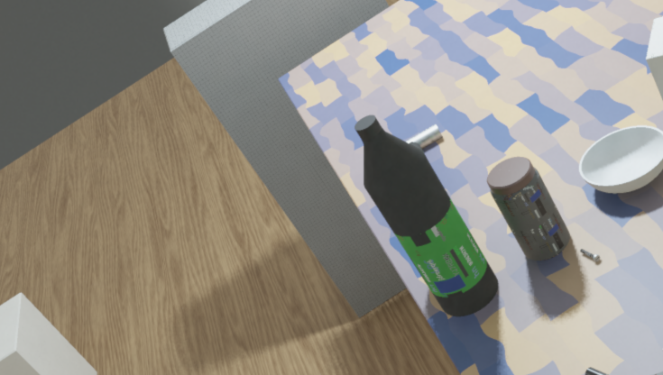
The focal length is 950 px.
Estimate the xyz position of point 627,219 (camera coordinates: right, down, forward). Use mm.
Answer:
(400, 43, 1269)

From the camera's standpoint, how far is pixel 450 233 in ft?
4.010

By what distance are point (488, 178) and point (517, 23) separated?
0.709 metres

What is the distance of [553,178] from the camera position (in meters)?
1.424

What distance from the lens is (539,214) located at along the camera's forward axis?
4.082 feet

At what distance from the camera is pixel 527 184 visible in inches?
48.20

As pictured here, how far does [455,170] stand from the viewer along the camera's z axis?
157.8cm

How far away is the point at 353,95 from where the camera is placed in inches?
78.96

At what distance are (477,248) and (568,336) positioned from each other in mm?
177

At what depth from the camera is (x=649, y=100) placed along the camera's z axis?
4.758 feet

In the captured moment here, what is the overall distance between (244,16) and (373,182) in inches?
48.48

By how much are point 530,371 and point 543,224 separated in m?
0.208

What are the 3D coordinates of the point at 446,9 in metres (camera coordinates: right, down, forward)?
(0.255, -0.397, 2.102)

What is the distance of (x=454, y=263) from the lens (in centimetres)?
123.9

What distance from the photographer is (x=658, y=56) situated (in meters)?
1.222

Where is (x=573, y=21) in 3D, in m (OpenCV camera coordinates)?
(0.454, -0.312, 1.766)
